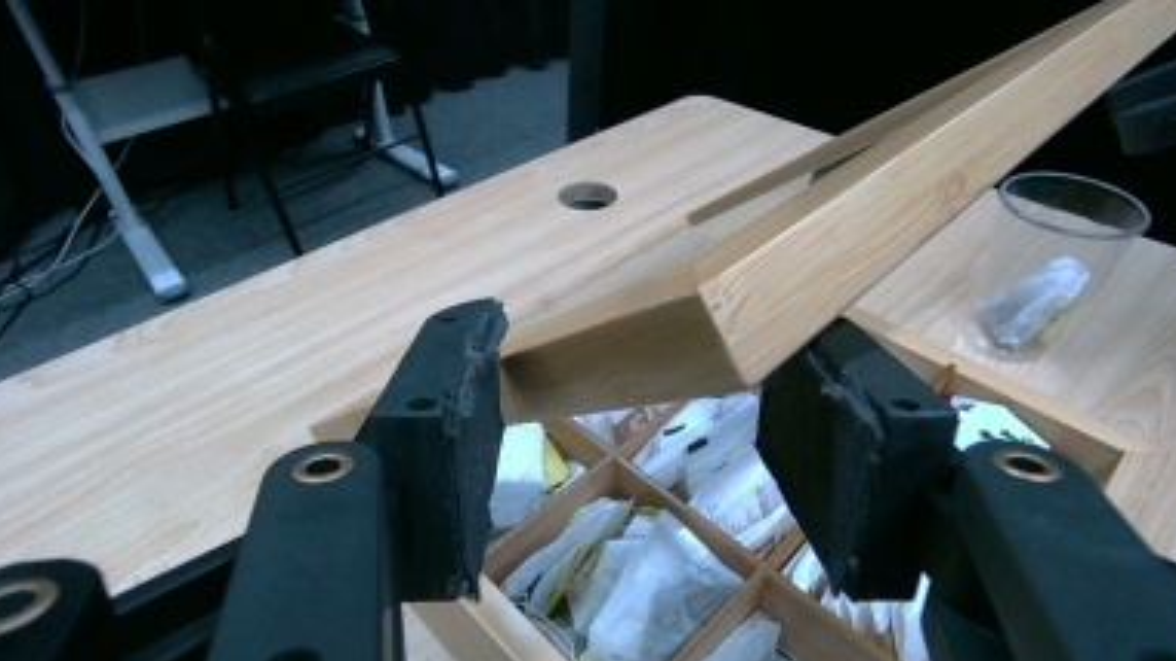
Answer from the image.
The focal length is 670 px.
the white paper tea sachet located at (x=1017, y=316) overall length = 0.061 m
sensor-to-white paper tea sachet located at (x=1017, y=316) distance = 0.384 m
